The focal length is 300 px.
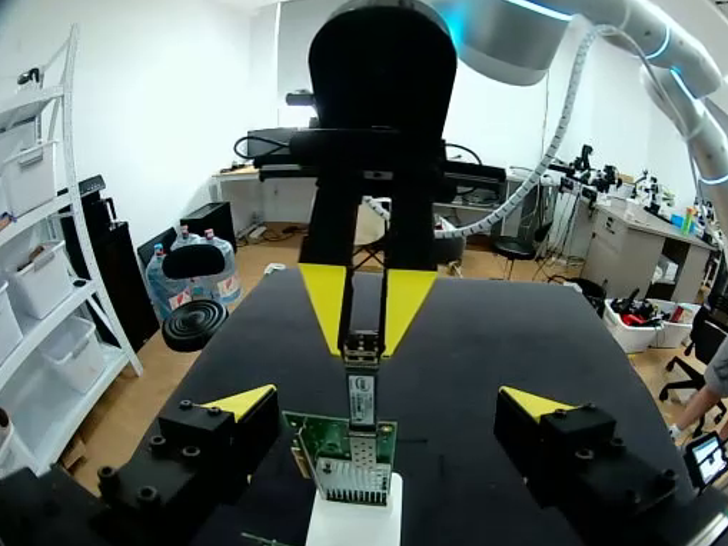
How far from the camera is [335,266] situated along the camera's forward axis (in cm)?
14.4

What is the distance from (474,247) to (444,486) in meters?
2.710

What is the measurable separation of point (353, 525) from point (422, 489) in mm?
76

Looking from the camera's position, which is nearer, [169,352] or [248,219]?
[169,352]

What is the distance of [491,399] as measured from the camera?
12.73 inches

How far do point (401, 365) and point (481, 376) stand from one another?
0.358ft

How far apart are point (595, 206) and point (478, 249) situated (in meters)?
1.277

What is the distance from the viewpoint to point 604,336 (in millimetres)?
399

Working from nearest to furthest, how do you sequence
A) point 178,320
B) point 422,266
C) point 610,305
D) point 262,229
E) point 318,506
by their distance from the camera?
point 422,266 → point 318,506 → point 178,320 → point 610,305 → point 262,229

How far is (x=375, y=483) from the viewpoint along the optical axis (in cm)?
17.7

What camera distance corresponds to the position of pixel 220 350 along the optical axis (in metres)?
0.407

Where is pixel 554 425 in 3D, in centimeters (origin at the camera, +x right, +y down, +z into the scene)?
(5.1, 4.1, 6.2)

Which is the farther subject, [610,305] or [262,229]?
[262,229]

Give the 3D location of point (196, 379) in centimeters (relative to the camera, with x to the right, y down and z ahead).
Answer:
(-23.5, 14.5, 35.3)

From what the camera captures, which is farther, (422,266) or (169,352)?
(169,352)

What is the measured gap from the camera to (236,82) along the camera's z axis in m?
2.441

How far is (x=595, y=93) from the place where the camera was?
191.6 centimetres

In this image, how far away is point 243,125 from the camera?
2771 mm

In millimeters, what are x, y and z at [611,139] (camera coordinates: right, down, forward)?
(2478, -1405, 2058)

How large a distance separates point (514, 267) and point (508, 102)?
1.600m

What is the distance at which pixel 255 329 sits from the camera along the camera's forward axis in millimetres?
457

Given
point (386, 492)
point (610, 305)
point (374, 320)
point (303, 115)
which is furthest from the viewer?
point (303, 115)

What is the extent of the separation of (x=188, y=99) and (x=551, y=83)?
3.327 meters
